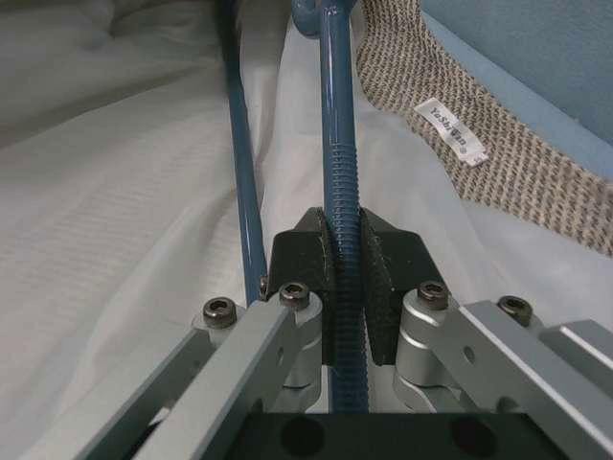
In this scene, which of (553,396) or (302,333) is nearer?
(553,396)

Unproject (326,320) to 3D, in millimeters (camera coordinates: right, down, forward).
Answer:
(8, 36, 116)

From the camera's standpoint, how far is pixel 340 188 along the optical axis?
162 millimetres

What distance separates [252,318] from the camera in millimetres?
93

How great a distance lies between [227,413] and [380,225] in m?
0.101

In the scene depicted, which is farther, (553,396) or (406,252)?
(406,252)

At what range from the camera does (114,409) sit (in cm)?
7.1

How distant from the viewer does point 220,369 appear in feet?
0.249

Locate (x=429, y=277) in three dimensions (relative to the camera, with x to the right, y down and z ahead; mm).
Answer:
(45, 21, 117)

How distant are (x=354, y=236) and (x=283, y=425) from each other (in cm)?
9.8

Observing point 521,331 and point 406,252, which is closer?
point 521,331

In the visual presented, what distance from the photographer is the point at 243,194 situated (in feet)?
0.648

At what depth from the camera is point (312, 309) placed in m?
0.107

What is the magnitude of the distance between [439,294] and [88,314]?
0.558ft

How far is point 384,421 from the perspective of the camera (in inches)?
2.64

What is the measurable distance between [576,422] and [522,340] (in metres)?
0.022

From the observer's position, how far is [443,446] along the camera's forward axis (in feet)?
0.204
